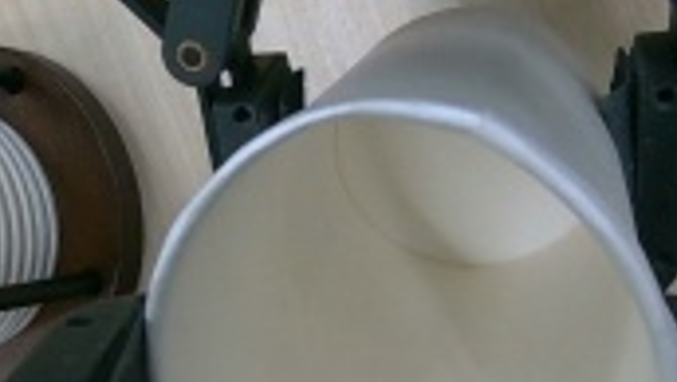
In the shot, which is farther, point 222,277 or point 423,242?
point 423,242

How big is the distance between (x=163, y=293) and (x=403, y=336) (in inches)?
2.54

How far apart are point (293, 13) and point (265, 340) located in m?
0.133

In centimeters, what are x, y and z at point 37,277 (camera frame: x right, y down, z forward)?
(-8.5, 2.5, 24.0)

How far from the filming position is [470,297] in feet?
0.529

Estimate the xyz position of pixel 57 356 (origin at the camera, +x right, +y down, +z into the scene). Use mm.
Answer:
(-28, 16, 83)

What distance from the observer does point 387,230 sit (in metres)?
0.168

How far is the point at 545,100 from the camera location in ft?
0.293

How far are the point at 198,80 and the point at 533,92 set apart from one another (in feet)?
0.188

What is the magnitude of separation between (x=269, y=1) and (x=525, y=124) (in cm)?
16.4

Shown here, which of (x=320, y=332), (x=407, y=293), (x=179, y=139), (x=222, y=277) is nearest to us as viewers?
(x=222, y=277)

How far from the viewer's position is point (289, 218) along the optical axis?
12.8 cm

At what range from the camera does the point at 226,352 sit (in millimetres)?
102

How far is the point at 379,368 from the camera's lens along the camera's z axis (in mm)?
133

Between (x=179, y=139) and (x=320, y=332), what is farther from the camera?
(x=179, y=139)

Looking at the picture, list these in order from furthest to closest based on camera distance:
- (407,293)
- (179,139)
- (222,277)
(179,139)
(407,293)
(222,277)

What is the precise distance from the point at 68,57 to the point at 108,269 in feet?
0.211

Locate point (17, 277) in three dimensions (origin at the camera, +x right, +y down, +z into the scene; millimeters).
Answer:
(-88, 24, 233)

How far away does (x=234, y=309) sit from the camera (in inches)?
4.15

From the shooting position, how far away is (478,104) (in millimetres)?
77

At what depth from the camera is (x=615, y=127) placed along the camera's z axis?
112 mm
